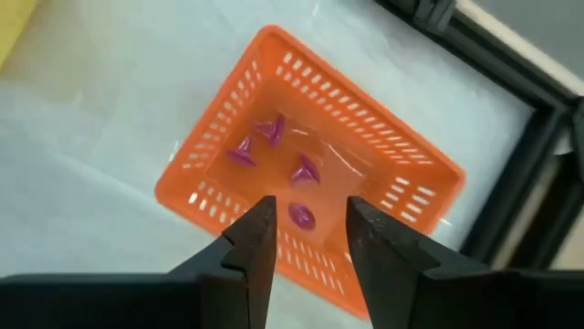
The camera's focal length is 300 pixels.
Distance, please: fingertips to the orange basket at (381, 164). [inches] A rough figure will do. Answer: 5
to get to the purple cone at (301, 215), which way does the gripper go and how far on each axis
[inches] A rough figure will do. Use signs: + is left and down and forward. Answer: (+0, +2, +4)
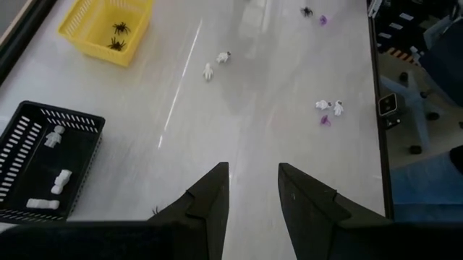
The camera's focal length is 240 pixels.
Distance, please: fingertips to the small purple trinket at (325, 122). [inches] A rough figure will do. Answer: 17
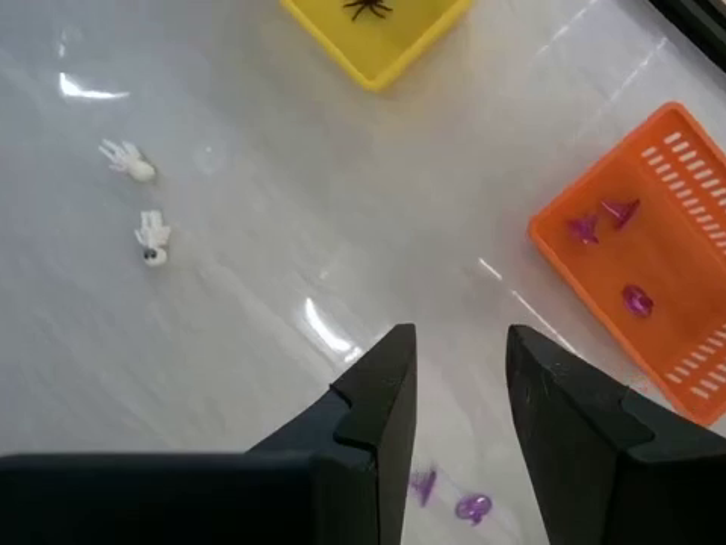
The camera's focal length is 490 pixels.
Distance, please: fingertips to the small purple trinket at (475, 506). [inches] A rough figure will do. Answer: 10
